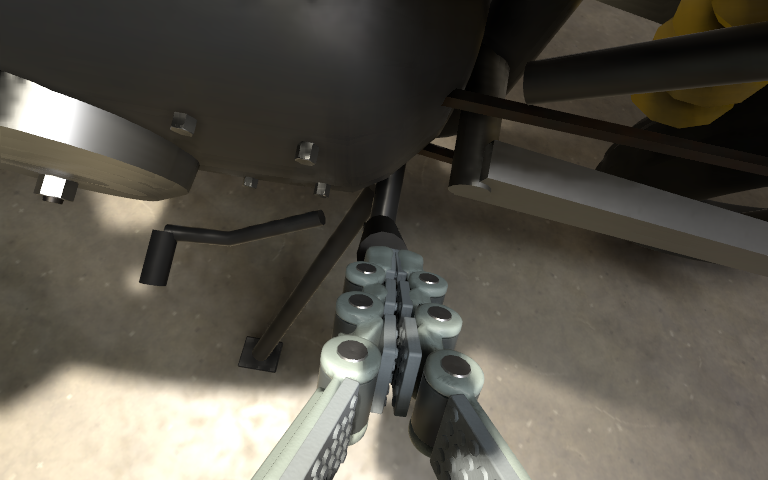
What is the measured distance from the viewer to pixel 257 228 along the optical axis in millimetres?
308

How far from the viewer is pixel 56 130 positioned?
0.176 m

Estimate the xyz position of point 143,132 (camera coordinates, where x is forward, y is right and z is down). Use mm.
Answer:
(203, -135, -60)

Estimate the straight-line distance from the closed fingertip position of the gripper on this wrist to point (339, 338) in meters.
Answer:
0.058

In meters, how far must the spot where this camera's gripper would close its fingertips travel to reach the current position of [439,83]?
0.108

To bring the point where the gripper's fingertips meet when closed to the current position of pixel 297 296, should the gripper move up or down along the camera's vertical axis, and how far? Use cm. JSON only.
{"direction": "down", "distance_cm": 4.5}

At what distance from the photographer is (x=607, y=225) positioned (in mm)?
261

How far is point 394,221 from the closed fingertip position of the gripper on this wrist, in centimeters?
15.4

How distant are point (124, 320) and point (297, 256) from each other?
23.9cm

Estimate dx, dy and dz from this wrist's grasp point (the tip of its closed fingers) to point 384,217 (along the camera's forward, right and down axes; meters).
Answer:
(0.127, -0.003, -0.037)

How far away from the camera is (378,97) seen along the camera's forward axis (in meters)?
0.161

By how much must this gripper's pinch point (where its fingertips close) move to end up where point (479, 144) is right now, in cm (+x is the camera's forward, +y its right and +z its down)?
(7.9, 5.7, -8.0)

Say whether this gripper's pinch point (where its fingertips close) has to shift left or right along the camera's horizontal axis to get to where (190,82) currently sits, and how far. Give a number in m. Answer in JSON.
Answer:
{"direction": "left", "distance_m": 0.086}

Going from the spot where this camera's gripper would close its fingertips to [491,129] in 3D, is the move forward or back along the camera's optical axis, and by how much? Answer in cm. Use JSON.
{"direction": "forward", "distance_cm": 8.1}

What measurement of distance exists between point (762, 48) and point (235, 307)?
21.05 inches

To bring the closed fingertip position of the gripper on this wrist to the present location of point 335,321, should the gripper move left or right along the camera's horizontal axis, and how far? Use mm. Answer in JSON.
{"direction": "left", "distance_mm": 18}

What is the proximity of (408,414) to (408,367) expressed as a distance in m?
0.429

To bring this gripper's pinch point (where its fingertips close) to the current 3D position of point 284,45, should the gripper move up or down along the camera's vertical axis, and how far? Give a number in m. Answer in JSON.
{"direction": "up", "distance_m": 0.096}

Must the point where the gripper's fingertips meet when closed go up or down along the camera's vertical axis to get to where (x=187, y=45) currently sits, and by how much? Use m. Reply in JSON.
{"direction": "up", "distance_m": 0.097}

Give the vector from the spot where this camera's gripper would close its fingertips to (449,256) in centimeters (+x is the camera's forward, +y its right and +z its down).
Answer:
(42.8, 10.2, 0.6)
